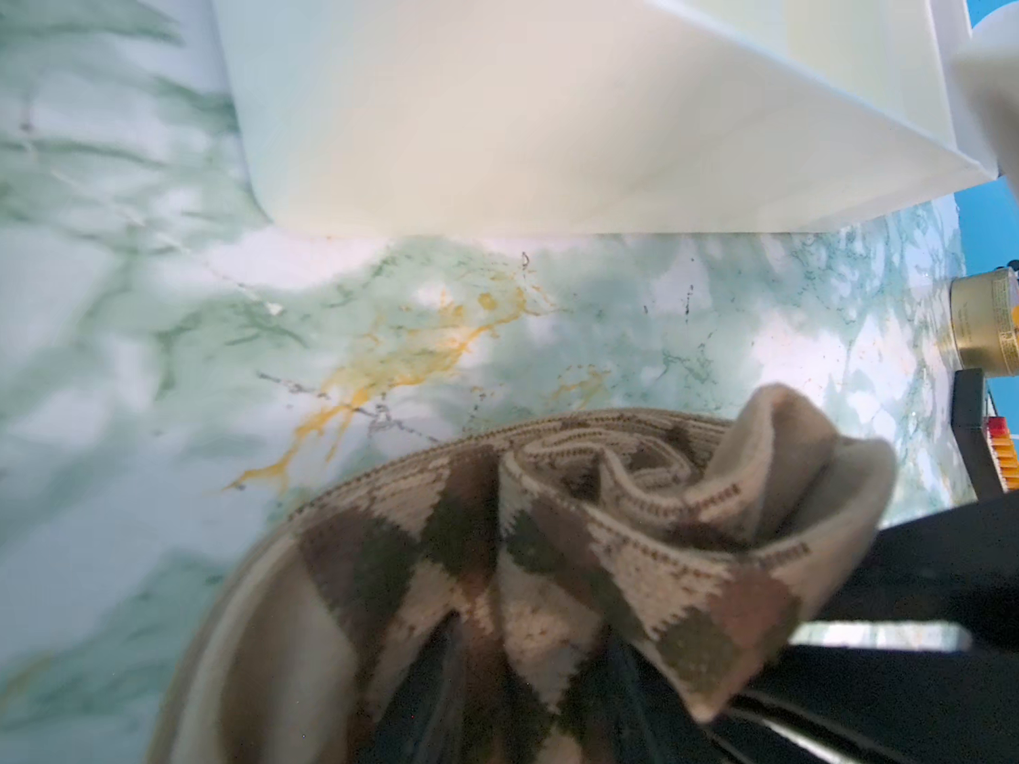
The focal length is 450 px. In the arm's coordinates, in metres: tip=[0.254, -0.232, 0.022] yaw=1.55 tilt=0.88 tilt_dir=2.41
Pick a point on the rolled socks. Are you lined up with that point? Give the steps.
Rolled socks: pixel (558, 527)
Where the gripper would land, going straight down: (527, 638)
Gap right in the picture ≈ -0.008 m (measured in the arm's xy plane; from this camera angle, the point appears right of the landing spot)
Gap up in the picture ≈ 0.024 m
Picture right, in the arm's axes = (cos(yaw), sin(yaw)) = (cos(1.55), sin(1.55)) = (0.021, 1.000)
Picture up, in the arm's axes = (-sin(yaw), cos(yaw)) = (-1.000, 0.021)
Move = gap right * picture right + gap up * picture up = -0.008 * (0.021, 1.000) + 0.024 * (-1.000, 0.021) = (-0.024, -0.007) m
Goal = tip + move = (0.254, -0.232) + (-0.024, -0.007) = (0.230, -0.239) m
Length of the move = sqrt((-0.024)^2 + (-0.007)^2) = 0.025 m
Lined up (within 0.02 m)? 0.025 >= 0.02, so no
